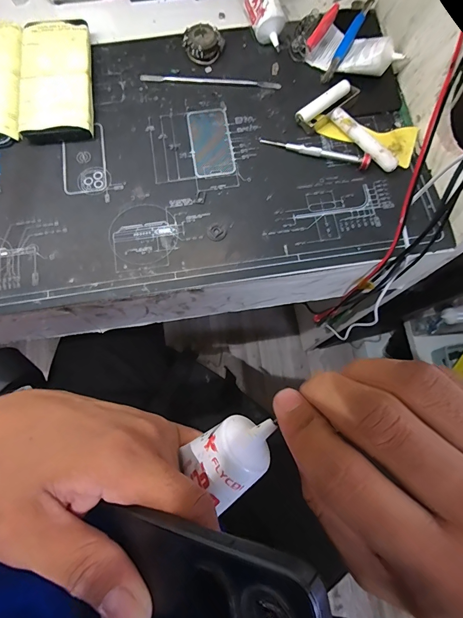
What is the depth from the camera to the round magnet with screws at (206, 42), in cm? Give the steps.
Edge pixels: (203, 23), (203, 66)
True size parallel to the image plane ≈ 5.3 cm
Size in the image = 66 − 23 = 43 px
Focal length ≈ 340 px
Depth = focal length × true size ÷ size in the image = 340 × 5.3 ÷ 43 = 41.9 cm
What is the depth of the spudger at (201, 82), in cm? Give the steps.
Edge pixels: (139, 77), (281, 85)
True size parallel to the image plane ≈ 17.3 cm
Size in the image = √((281 − 139)² + (85 − 77)²) = 142 px
Depth = focal length × true size ÷ size in the image = 340 × 17.3 ÷ 142 = 41.4 cm
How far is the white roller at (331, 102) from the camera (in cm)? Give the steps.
Edge pixels: (299, 125), (352, 85)
True size parallel to the image plane ≈ 7.8 cm
Size in the image = √((352 − 299)² + (125 − 85)²) = 66 px
Depth = focal length × true size ÷ size in the image = 340 × 7.8 ÷ 66 = 40.2 cm
